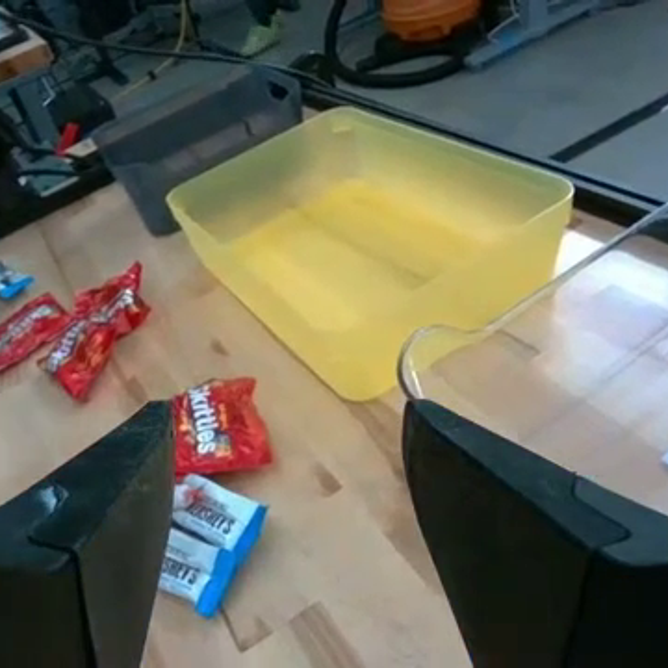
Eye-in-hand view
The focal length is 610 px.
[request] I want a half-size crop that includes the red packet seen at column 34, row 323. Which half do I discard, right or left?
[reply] right
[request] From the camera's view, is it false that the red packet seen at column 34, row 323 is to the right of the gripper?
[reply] yes
